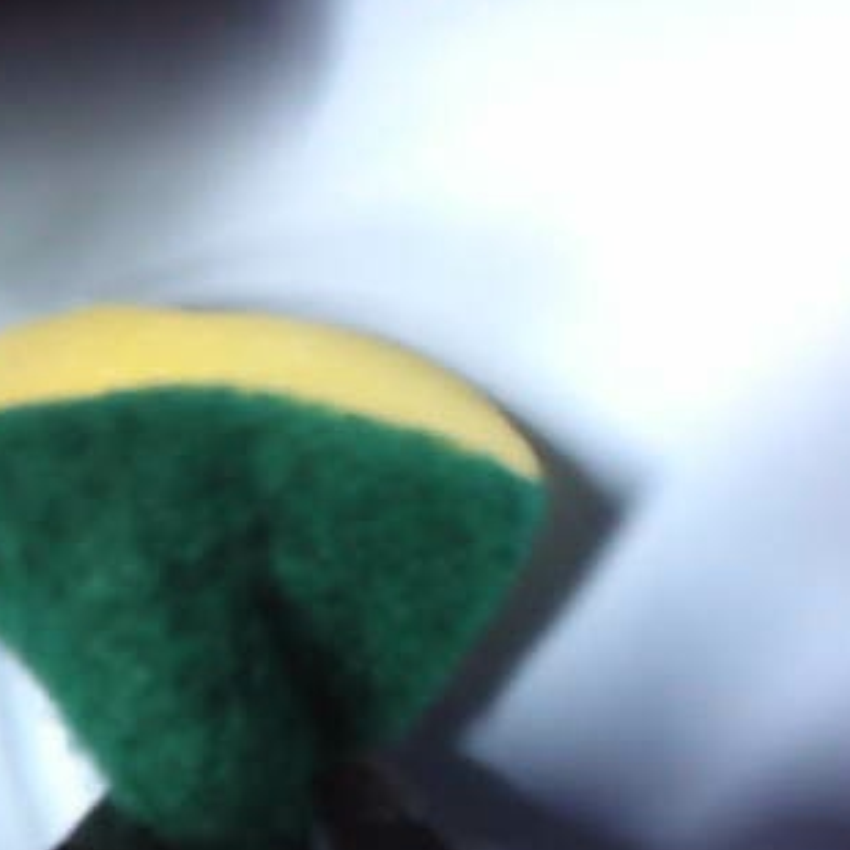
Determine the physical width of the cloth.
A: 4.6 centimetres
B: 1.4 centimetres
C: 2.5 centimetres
A

